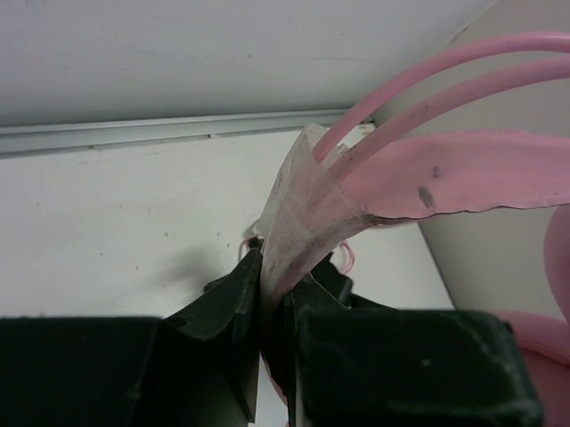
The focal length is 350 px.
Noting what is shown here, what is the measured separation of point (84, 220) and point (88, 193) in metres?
0.043

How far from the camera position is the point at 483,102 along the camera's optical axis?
77.7cm

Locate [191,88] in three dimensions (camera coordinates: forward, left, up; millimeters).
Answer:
(620, 173, 233)

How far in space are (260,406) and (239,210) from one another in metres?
0.335

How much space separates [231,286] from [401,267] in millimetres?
791

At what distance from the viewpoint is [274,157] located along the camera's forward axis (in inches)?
29.05

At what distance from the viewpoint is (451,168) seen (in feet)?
0.348

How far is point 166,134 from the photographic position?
639 millimetres

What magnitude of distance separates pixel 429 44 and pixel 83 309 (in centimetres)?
85.9

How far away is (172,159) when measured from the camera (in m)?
0.617

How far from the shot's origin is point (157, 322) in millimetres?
40

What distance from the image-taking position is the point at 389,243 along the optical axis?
83.6 centimetres

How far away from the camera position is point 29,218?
18.81 inches

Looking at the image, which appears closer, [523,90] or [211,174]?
[211,174]

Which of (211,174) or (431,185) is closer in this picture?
(431,185)

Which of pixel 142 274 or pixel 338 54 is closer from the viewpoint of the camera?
pixel 142 274

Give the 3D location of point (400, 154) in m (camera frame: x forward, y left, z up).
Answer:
(0.112, -0.036, 0.021)

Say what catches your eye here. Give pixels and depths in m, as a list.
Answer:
- headband (463, 173): 0.105 m
